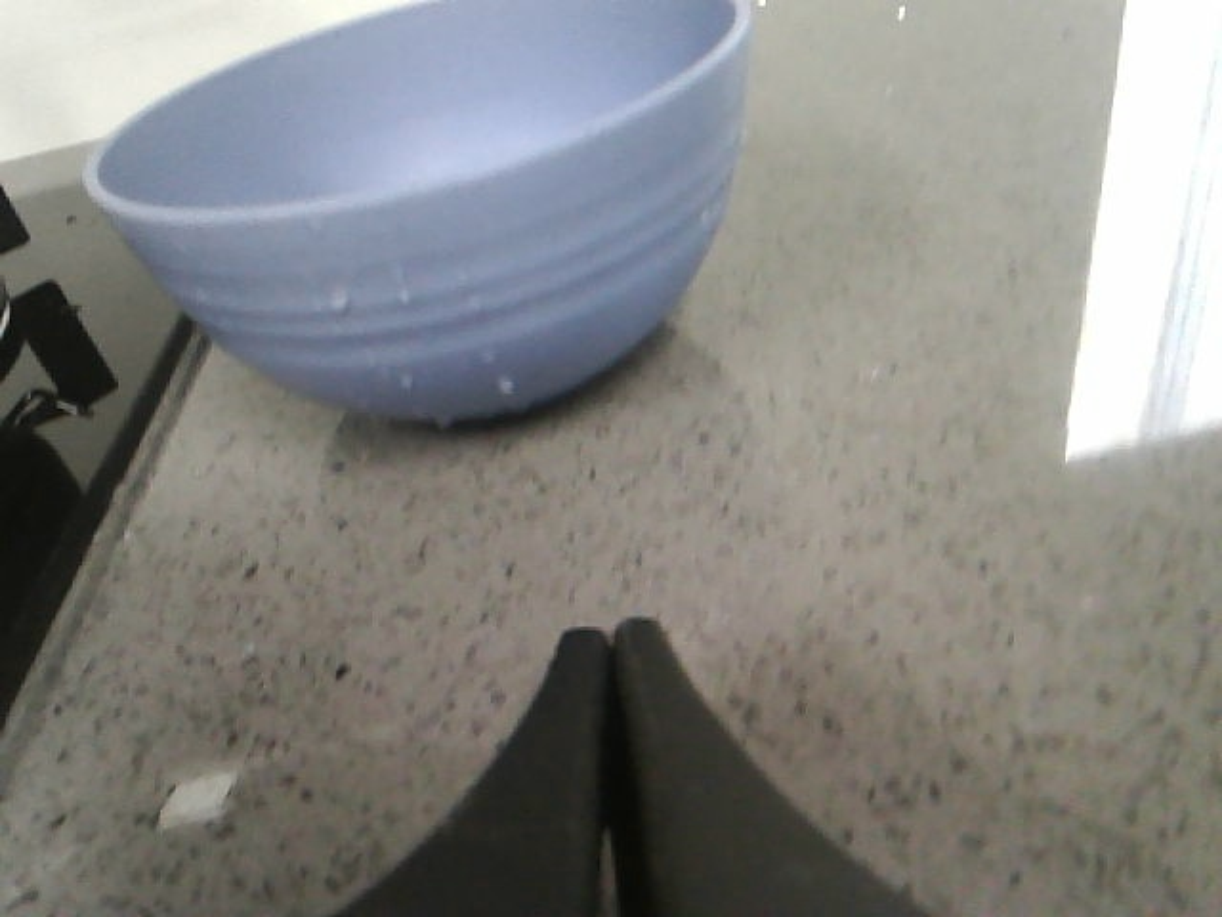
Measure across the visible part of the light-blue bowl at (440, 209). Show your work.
Physical span: about 12.4 cm
Opposite edges: (104, 212), (724, 212)
Span in the image = 724 - 104 = 620 px
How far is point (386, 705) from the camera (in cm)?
16.6
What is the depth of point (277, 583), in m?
0.197
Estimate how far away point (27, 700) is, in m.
0.182
